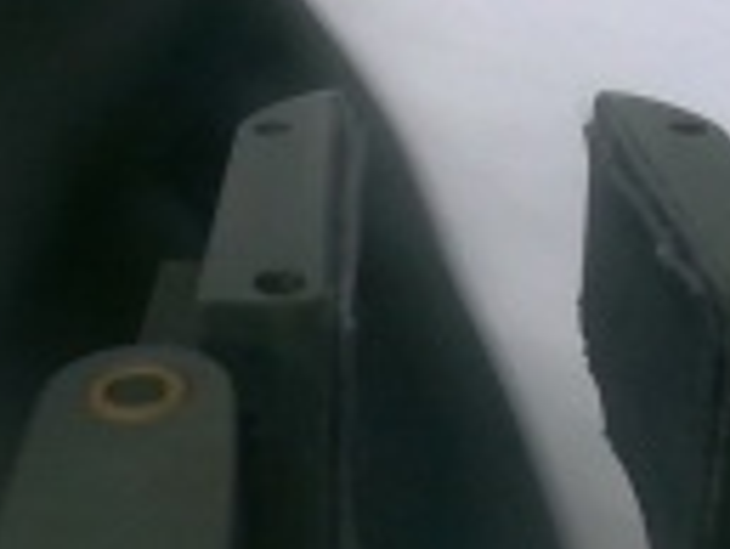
Tell me the distance between the camera and point (597, 483). Tell me briefly.

The depth at point (597, 483) is 12.1 cm.

Tell me which of point (642, 172) and point (438, 19) sits nearer to the lens. Answer in a sentence.

For point (642, 172) versus point (438, 19), closer to the camera is point (642, 172).

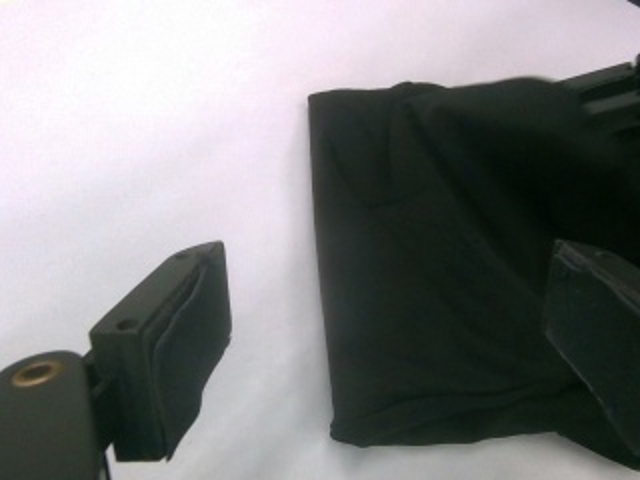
Tell me the distance between the camera and point (237, 319). Tell me briefly.

The depth at point (237, 319) is 17.7 cm.

Tell me which of point (1, 185) and point (89, 49) sits nearer to the lens. Answer in a sentence.

For point (1, 185) versus point (89, 49), closer to the camera is point (1, 185).

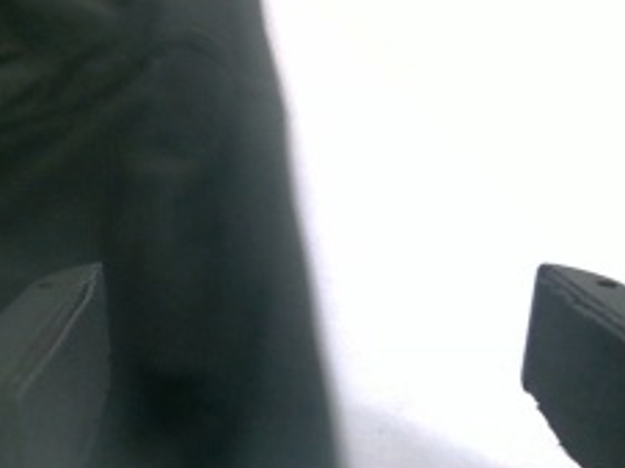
Tell me the distance between the camera and point (331, 205). Tell me briefly.

The depth at point (331, 205) is 18.0 cm.

Tell me which of point (326, 249) and point (392, 111) sits nearer to the lens. Answer in a sentence.

For point (326, 249) versus point (392, 111), closer to the camera is point (326, 249).

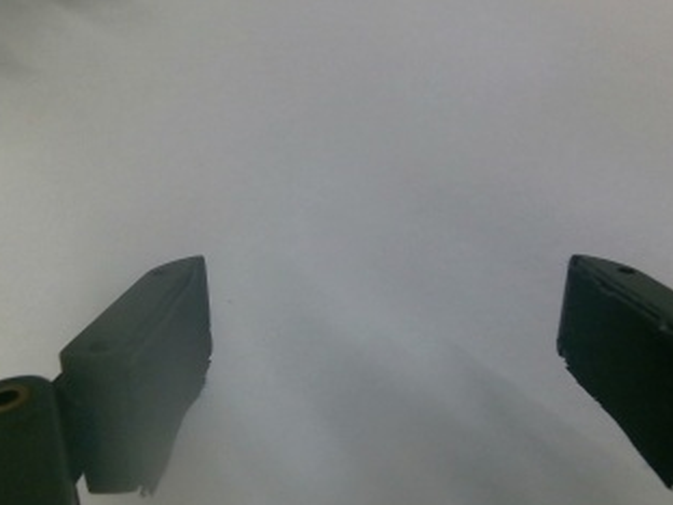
Tell me the distance between the camera and point (177, 152). Tell me briefly.

The depth at point (177, 152) is 18.6 cm.

Tell me which of point (257, 305) and point (180, 184) sits nearer to the lens. Answer in a sentence.

For point (257, 305) versus point (180, 184), closer to the camera is point (257, 305).

